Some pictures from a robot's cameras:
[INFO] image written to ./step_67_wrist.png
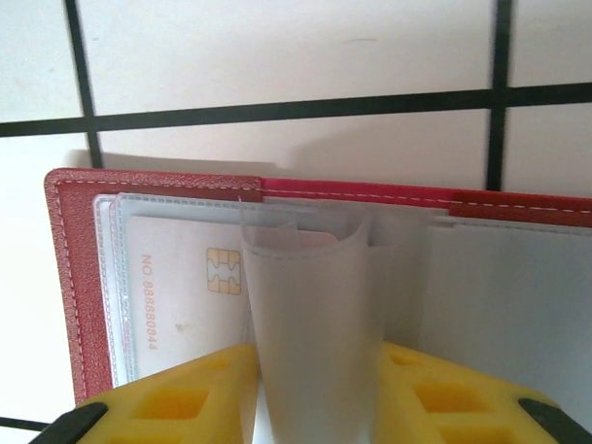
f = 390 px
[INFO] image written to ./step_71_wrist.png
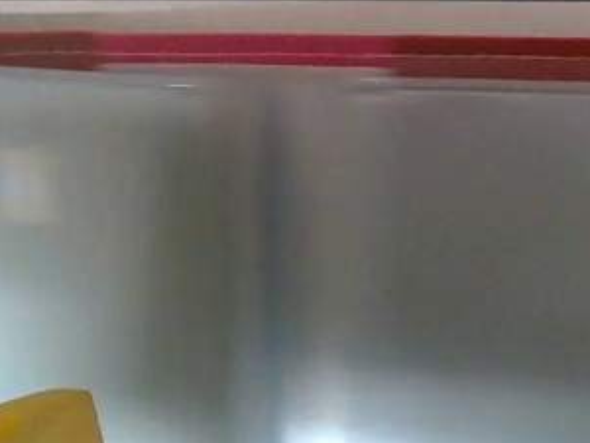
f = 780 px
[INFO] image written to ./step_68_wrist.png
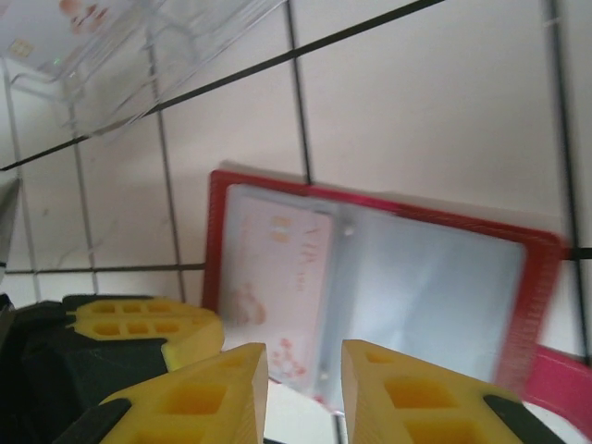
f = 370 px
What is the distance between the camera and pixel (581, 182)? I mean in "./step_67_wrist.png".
8.0cm
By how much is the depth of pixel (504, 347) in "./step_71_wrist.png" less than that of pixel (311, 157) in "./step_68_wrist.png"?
6.3cm
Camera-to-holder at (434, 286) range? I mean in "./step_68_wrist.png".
14.5cm
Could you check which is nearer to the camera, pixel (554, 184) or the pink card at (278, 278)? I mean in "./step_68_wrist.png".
Pixel (554, 184)
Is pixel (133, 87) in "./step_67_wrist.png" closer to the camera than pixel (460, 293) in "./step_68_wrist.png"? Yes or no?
Yes
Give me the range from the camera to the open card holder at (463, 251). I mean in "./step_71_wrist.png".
10.7cm
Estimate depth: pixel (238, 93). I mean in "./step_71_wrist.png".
10.6cm
